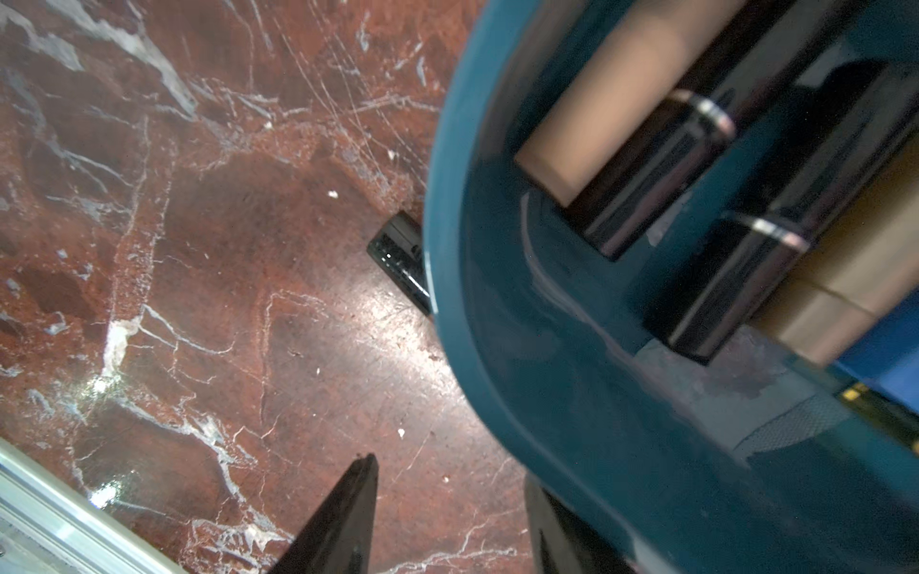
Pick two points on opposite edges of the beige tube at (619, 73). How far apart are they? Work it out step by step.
Real size ≈ 2.0 cm
Edges: (595, 53), (656, 105)
Size in pixels = √((656 − 595)² + (105 − 53)²) = 80 px
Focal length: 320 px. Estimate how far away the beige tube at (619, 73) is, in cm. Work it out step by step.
Depth = focal length × real size / size in pixels = 320 × 2.0 / 80 = 8.0 cm
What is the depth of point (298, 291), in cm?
13.1
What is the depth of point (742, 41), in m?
0.074
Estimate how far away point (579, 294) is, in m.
0.111
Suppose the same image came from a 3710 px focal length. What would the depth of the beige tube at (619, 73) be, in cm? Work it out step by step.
Depth = focal length × real size / size in pixels = 3710 × 2.0 / 80 = 92.8 cm
